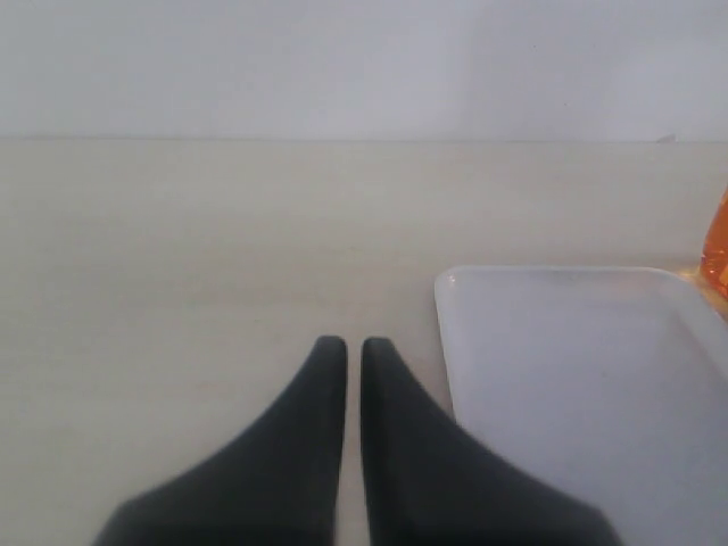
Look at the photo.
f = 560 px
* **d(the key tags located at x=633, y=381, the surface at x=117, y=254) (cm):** not found
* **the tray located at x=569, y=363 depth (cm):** 36.8
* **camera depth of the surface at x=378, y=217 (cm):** 51.6
